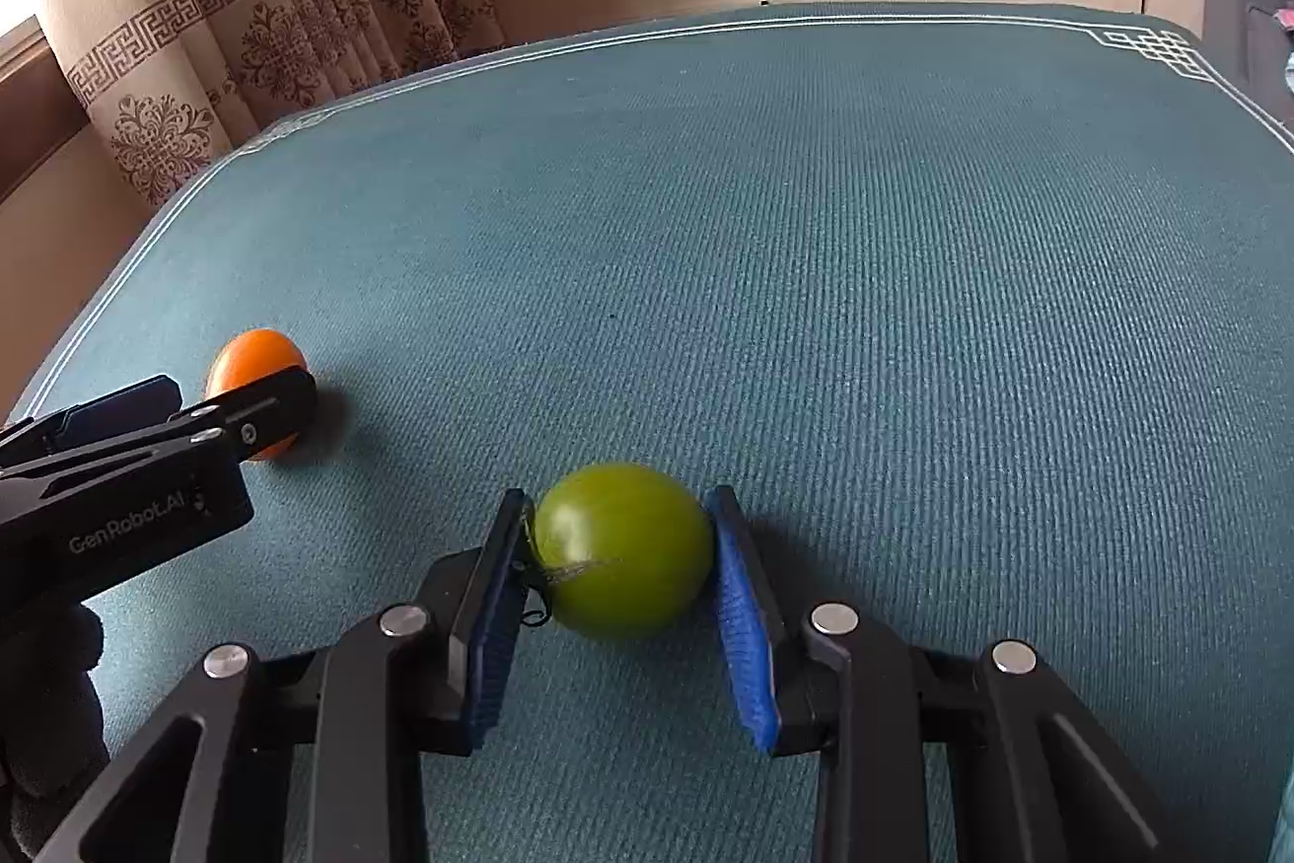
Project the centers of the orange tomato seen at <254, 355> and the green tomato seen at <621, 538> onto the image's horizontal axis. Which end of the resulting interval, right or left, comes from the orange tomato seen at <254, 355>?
left
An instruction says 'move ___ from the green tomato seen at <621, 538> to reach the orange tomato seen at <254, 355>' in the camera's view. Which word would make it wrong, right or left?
right
